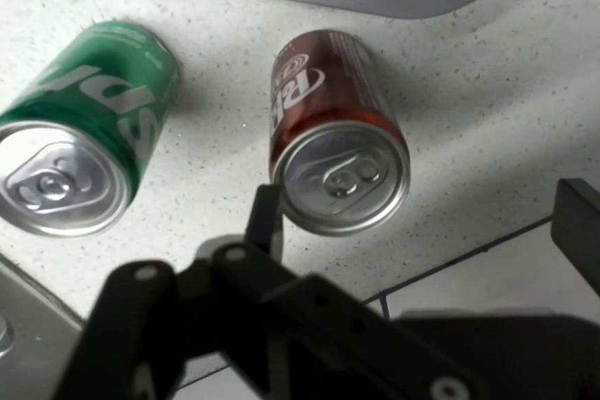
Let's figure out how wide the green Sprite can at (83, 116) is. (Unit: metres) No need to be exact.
Roughly 0.06 m
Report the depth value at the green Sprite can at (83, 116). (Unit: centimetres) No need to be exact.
Roughly 18 cm
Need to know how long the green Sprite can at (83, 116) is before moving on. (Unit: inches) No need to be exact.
Roughly 4 in
